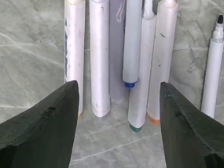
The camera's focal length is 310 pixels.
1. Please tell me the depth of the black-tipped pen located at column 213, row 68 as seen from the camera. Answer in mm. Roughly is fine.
207 mm
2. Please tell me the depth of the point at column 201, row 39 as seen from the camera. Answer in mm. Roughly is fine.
202 mm
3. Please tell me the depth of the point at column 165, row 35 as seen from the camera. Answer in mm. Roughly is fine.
192 mm
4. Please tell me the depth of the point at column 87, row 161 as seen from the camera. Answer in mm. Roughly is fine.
271 mm
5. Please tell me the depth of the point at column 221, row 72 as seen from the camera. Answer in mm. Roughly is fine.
217 mm
